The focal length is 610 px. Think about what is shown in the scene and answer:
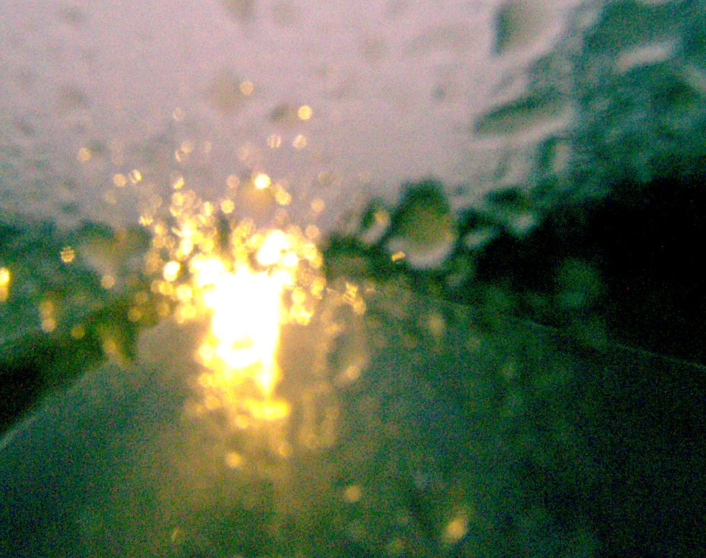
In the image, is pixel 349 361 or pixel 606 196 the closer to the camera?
pixel 349 361

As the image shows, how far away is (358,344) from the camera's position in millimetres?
11039

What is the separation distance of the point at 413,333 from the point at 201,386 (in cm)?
587

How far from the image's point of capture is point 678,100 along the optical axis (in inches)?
887

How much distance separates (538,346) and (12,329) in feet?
112

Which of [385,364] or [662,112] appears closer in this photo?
[385,364]

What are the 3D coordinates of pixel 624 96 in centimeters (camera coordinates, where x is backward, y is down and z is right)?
(-2362, -651, 936)

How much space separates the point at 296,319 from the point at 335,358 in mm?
5543

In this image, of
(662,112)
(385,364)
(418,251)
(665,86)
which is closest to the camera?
(385,364)

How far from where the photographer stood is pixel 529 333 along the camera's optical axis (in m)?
12.4

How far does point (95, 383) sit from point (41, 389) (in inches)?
26.8

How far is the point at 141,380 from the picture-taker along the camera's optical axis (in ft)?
26.2

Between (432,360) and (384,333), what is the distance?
3.06m

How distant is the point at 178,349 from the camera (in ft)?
34.6

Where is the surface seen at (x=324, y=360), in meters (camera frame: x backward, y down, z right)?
(-9.15, 1.20, -0.50)

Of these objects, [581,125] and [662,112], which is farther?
[581,125]

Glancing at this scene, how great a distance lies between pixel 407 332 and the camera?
12.6m

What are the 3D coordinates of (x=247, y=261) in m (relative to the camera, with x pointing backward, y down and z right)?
(-25.07, -0.76, -4.54)

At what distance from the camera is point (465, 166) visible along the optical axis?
2.51 metres

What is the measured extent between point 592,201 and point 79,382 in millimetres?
22479

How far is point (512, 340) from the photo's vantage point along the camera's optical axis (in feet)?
38.6

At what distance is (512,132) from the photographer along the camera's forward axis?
23.5 m

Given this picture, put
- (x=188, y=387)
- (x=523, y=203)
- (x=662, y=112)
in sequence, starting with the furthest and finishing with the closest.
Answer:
(x=523, y=203) > (x=662, y=112) > (x=188, y=387)
